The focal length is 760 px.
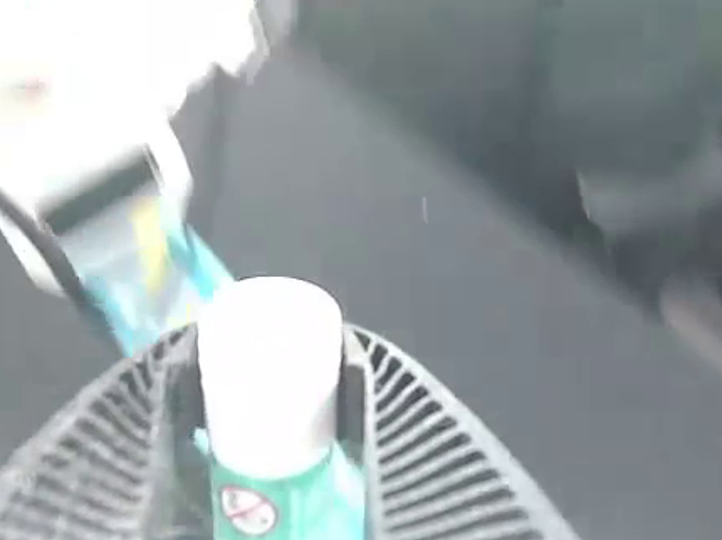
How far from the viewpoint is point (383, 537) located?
3.50 inches

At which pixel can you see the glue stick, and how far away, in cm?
(272, 399), 11.7 cm

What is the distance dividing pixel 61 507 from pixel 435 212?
0.444m

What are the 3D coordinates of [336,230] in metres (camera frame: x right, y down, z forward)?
(-0.016, -0.025, 0.486)

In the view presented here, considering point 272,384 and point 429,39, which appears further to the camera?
point 429,39

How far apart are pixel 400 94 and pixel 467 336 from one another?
0.394 metres

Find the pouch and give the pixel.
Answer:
[145,260]

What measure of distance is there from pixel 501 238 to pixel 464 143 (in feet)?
0.981

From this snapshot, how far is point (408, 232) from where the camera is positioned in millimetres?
499

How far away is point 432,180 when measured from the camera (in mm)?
537

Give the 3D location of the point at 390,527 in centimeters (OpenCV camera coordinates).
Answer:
(0.3, 2.9, 9.0)

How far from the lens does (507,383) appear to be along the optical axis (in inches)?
17.27

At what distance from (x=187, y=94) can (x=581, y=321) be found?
0.312m

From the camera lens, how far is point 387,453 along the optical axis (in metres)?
0.101

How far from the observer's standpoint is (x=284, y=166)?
0.515 metres

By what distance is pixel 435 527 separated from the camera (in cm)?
9.0

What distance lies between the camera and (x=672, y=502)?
0.412m

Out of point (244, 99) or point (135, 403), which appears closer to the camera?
point (135, 403)

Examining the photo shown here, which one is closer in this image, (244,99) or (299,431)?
(299,431)
